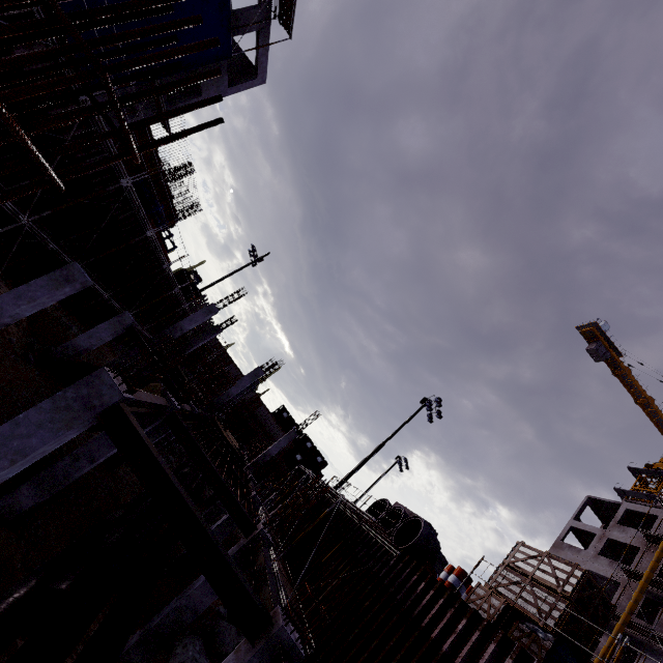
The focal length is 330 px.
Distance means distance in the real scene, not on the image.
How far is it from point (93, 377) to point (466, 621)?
1017 cm

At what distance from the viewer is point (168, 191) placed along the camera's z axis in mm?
25438

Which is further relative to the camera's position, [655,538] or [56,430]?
[655,538]

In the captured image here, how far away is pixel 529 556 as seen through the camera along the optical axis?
9773mm

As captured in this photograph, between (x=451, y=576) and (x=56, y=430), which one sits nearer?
(x=56, y=430)

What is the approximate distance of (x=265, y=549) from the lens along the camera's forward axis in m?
9.07

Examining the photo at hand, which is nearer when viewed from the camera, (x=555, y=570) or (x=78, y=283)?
(x=555, y=570)

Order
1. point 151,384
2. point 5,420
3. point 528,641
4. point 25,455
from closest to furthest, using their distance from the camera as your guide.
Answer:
1. point 25,455
2. point 528,641
3. point 5,420
4. point 151,384

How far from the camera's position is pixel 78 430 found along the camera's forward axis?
541cm

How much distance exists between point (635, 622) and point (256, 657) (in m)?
35.1

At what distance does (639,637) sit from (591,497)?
1544cm

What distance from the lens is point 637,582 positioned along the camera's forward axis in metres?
28.3

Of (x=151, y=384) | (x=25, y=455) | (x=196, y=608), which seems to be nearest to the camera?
(x=25, y=455)

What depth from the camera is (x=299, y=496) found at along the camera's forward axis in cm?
1040

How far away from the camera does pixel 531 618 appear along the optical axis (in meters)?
8.33

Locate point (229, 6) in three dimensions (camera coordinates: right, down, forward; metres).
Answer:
(-4.70, -14.95, 15.26)

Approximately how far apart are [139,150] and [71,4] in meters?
16.9

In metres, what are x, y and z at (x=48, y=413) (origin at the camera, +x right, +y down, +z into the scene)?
(-4.35, 1.27, 5.09)

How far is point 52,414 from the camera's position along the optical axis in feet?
16.8

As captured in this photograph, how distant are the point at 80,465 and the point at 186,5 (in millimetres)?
18360

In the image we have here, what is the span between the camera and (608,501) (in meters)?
36.7

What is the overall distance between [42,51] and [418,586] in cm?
1349

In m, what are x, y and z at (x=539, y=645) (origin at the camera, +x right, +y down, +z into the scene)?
(4.91, 7.43, 7.83)
